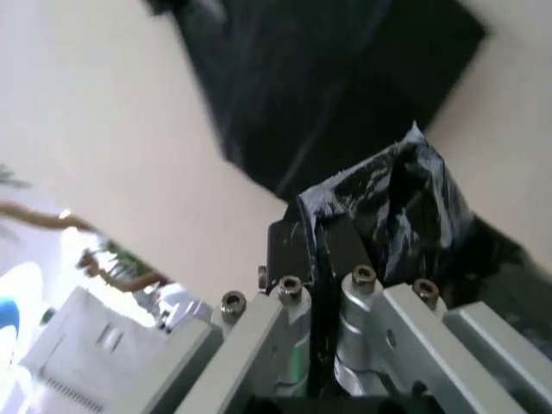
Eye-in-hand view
Prompt: Compute the depth of pixel [335, 258] in camera coordinates.
A) 0.057 m B) 0.171 m C) 0.098 m
Response: C

Prompt: Tell me whether pixel [125, 155] is closer to the camera than pixel [109, 347].
A) No B) Yes
Response: B

Prompt: What's the spatial distance between pixel [125, 155] and pixel [383, 366]?
A) 0.590 m B) 1.202 m
Response: A

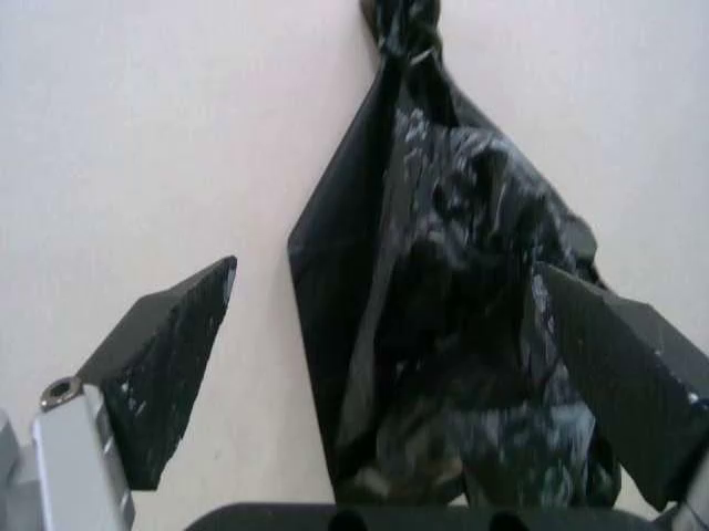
Prompt: Compute the depth of the bag at [455, 322] in camera coordinates.
A) 0.254 m B) 0.025 m C) 0.117 m D) 0.054 m
Response: A

Prompt: Tell me whether pixel [515, 268] is closer to the camera than pixel [700, 289].
A) Yes B) No
Response: A

Prompt: What's the spatial distance between pixel [311, 426] and the bag at [455, 322]?
A) 0.219 m B) 0.395 m C) 1.279 m D) 0.710 m
Response: A

